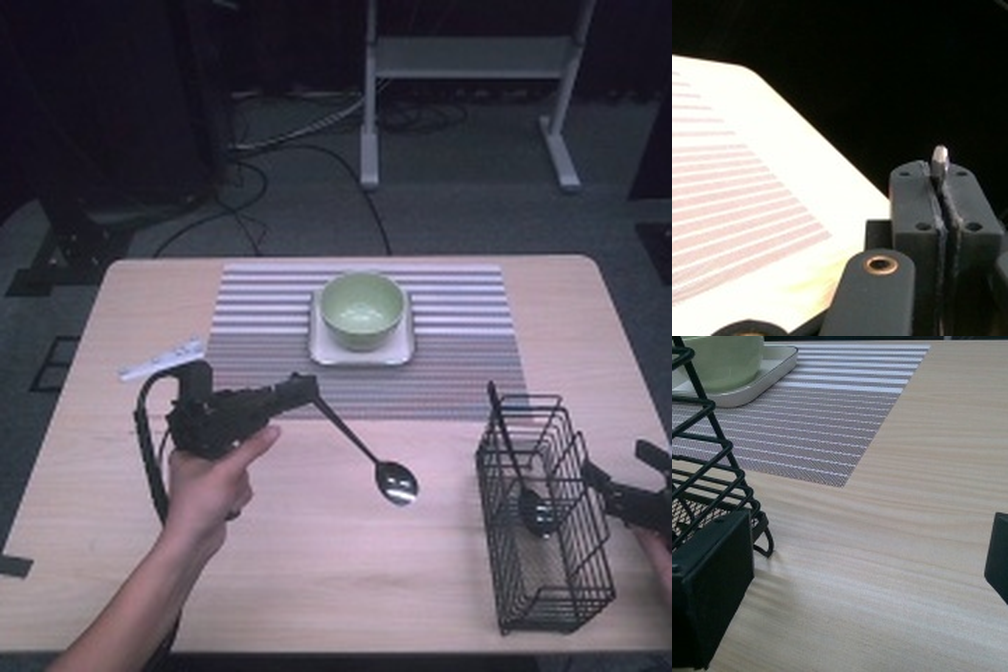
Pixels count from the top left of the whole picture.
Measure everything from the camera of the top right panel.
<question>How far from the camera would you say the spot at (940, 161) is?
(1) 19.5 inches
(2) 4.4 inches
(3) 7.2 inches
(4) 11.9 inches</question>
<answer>(2) 4.4 inches</answer>
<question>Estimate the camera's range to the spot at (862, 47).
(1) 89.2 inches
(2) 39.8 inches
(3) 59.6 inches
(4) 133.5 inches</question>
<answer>(3) 59.6 inches</answer>
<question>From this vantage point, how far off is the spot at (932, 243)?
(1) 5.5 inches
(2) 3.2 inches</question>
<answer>(2) 3.2 inches</answer>
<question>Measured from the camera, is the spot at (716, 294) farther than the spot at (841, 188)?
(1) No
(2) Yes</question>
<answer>(1) No</answer>
